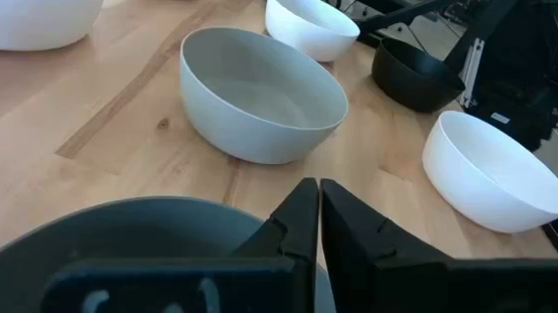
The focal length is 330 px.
Q: Aligning with the white bowl at (x=489, y=193). Lateral correction? Vertical correction? Round it.
A: 0.19 m to the right and 0.11 m down should do it.
Q: lateral offset of the black bowl at (x=412, y=75) from the gripper fingers? Round it.
A: 0.17 m to the right, approximately.
Q: Please report the distance between the lens and the black bowl at (x=412, y=75). Round it.
A: Somewhere near 0.48 m.
Q: Tool tip moves 0.1 m along its heading. Still short of the white bowl at (x=489, y=193) afterwards?
A: Yes.
